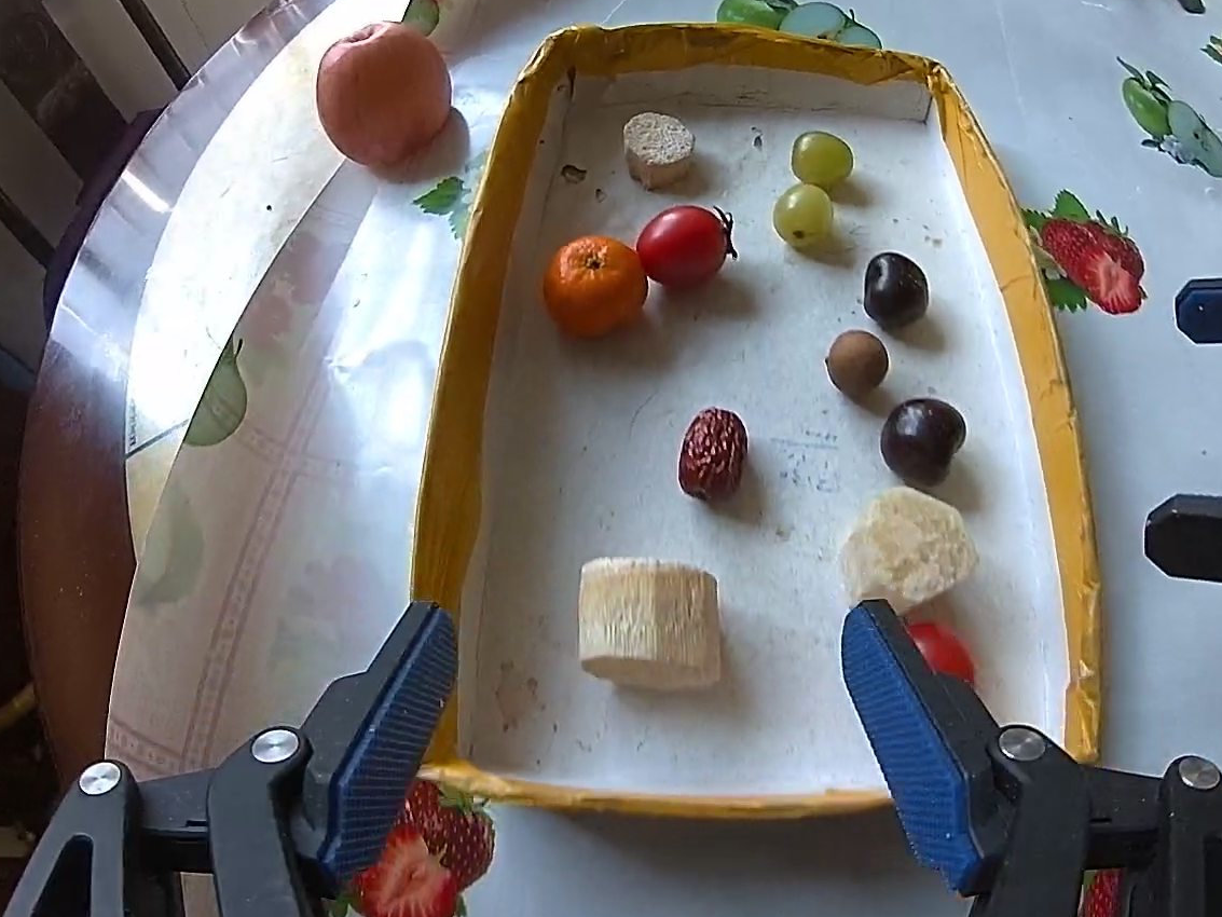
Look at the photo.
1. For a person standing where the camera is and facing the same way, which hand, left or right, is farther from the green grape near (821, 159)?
left
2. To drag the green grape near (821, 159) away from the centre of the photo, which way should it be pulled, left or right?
right
